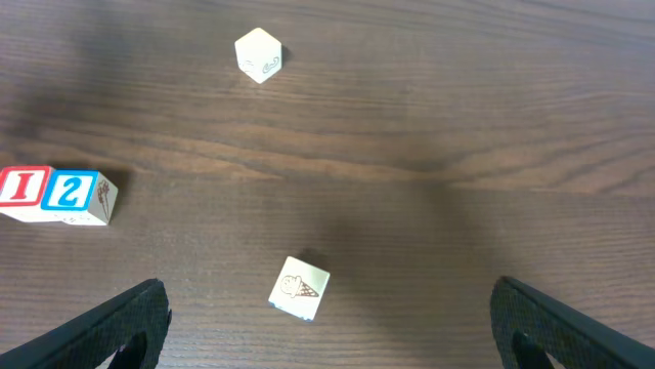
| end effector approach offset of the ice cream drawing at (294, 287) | 9.0 centimeters. |
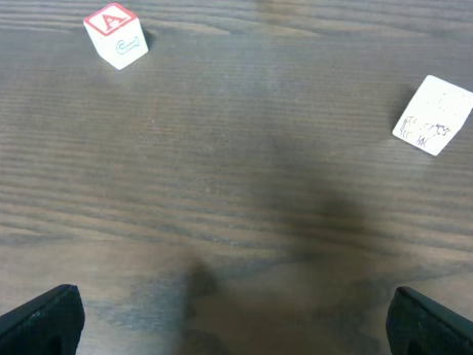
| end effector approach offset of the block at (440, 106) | 12.2 centimeters. |
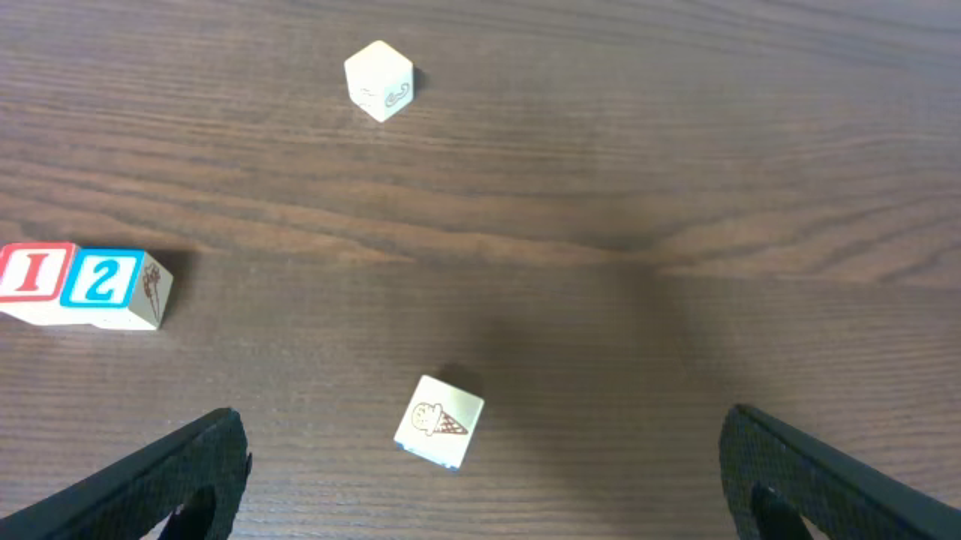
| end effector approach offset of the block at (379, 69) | 23.9 centimeters. |
